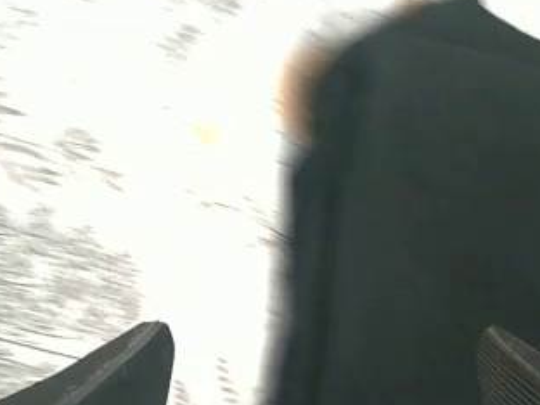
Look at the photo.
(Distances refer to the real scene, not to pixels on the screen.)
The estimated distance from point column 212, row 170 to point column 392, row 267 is 9 centimeters.
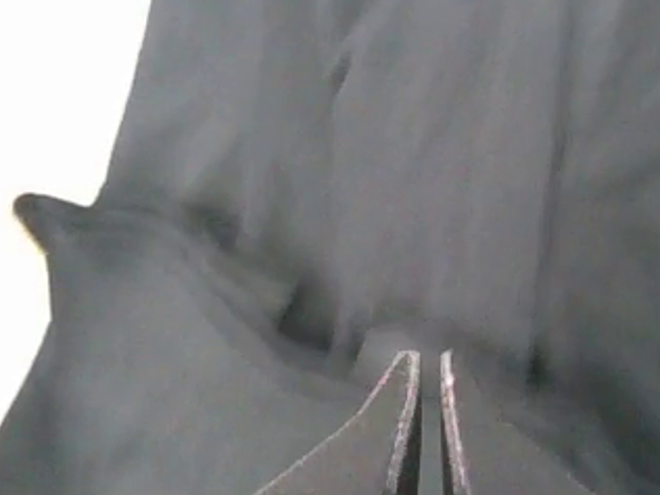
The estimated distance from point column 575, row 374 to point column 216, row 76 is 17 centimeters.
